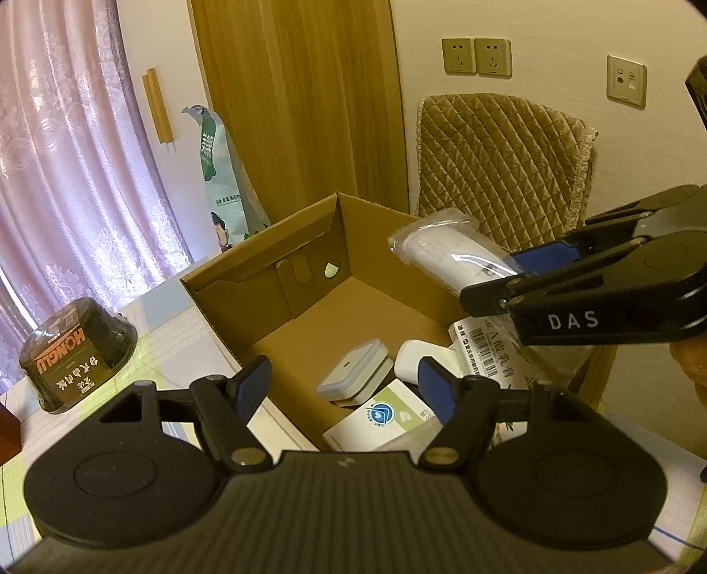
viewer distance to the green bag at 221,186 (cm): 39.2
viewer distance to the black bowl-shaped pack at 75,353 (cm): 32.3
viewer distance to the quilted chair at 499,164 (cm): 60.9
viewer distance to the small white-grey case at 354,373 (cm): 27.1
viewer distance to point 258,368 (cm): 12.5
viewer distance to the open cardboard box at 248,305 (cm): 35.8
